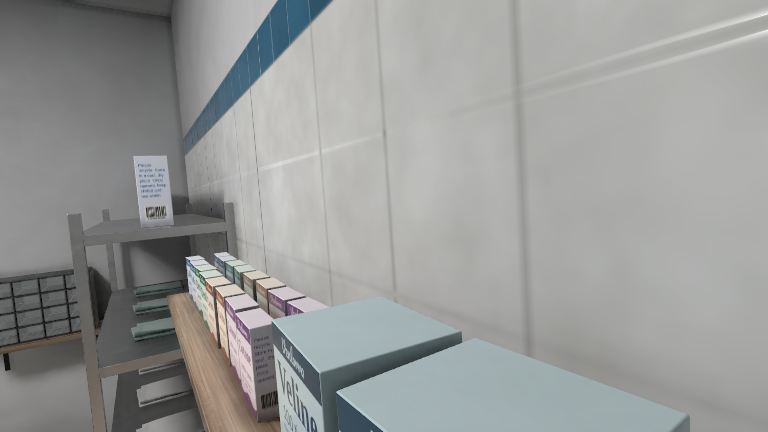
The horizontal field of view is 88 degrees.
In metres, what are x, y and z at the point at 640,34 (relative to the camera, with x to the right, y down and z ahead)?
(0.150, -0.106, 0.233)

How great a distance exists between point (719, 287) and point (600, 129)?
0.112 meters

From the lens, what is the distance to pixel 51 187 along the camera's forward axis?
2039 millimetres

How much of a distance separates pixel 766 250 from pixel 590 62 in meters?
0.144

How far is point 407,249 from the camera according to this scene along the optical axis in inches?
18.10

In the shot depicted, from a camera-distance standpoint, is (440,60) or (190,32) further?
(190,32)

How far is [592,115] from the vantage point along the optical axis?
26.2 centimetres

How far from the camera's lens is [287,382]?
1.030 ft

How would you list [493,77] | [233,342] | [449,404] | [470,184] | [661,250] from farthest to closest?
[233,342] > [470,184] > [493,77] > [661,250] > [449,404]

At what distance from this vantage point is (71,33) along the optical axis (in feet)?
6.781

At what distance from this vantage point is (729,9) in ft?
0.650

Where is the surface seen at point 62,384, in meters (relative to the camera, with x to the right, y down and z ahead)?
(-1.682, 0.882, 2.082)

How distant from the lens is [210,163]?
62.49 inches

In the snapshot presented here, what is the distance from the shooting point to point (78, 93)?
2.088 m

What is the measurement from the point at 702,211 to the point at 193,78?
195.7 cm

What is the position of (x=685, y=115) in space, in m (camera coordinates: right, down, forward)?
(0.165, -0.055, 0.218)

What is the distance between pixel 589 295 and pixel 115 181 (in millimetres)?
2510

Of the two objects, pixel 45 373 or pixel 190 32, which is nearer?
pixel 190 32

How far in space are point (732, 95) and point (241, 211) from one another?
115.7cm

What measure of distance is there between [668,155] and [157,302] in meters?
1.907

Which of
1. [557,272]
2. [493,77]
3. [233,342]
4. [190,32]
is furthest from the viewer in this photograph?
[190,32]

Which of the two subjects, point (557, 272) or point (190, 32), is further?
point (190, 32)

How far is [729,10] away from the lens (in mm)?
198
